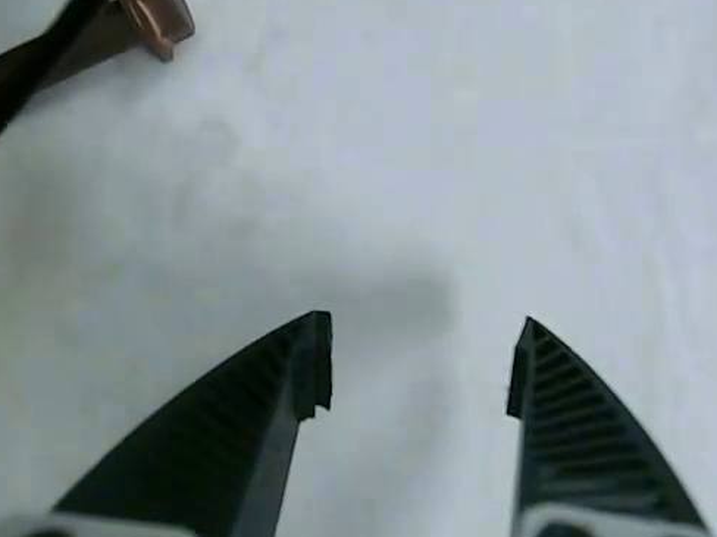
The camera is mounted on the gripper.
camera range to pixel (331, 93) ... 14.7 centimetres
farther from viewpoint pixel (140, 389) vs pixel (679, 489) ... pixel (140, 389)
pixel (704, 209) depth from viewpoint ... 14.6 centimetres
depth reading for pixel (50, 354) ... 14.8 centimetres
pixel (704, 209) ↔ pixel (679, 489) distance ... 8.1 centimetres
